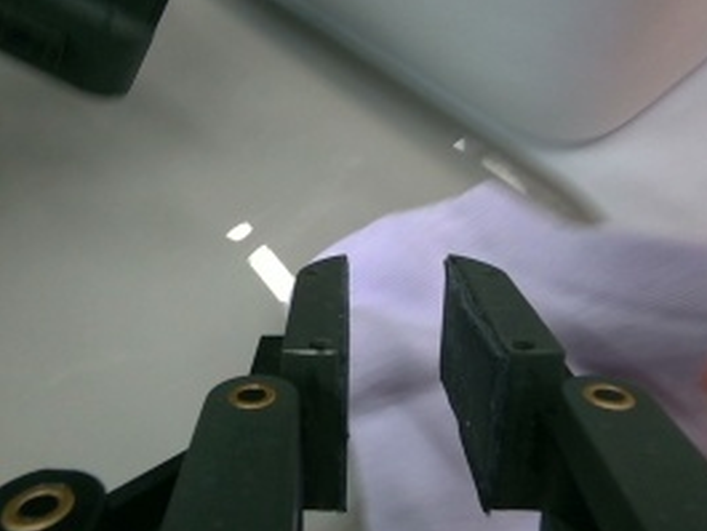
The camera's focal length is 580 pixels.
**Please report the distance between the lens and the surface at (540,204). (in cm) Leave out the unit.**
17.0

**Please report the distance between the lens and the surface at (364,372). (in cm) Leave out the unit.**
14.4

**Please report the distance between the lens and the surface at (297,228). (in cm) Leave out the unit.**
17.3

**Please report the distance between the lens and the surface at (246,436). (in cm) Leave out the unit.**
6.4

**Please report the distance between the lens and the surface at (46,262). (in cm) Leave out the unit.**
17.2

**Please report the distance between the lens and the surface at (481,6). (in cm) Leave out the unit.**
16.1

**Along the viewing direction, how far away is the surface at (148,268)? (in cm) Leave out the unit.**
16.8

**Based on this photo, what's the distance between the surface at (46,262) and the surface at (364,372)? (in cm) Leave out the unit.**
10.2

